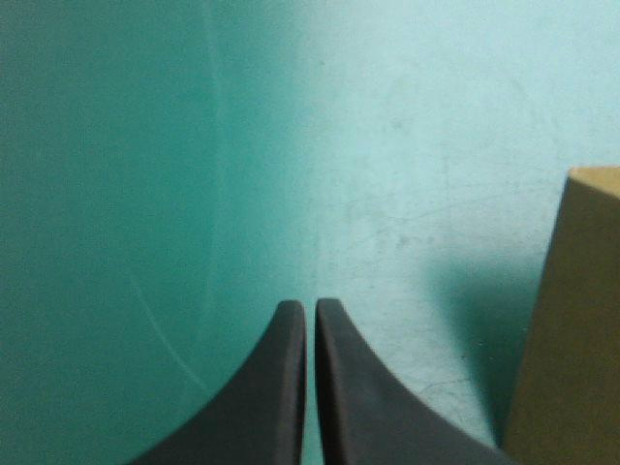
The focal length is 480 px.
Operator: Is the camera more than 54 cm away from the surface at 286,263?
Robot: no
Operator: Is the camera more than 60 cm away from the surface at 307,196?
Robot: no
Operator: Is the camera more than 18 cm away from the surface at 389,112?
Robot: yes
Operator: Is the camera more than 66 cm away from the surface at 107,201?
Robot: no
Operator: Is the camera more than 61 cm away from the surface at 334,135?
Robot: no
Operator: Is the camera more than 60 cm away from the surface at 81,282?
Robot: no
